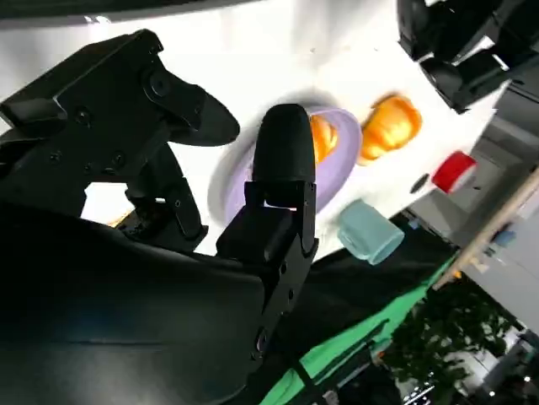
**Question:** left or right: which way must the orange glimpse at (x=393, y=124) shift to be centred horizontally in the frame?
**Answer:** left

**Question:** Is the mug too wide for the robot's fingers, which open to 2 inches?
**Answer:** yep

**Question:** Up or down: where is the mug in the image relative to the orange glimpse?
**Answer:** down

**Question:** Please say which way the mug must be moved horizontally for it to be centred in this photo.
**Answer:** left

